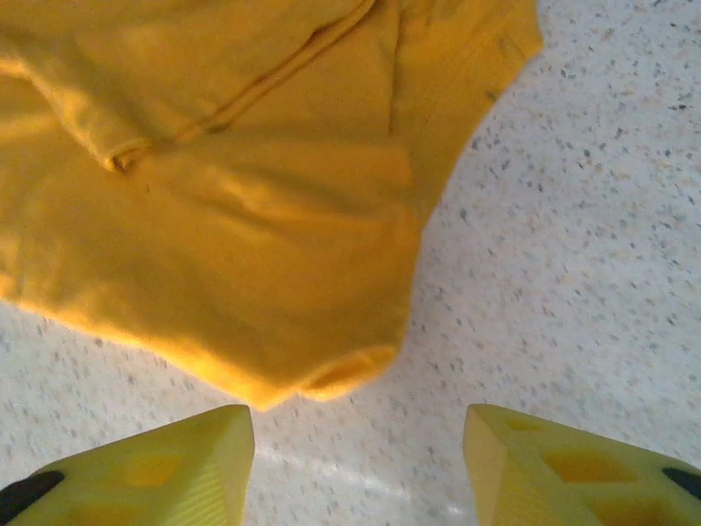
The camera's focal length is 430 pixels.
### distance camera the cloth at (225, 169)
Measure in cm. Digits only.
16.3

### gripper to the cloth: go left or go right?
left

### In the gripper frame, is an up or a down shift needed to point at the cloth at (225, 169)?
up

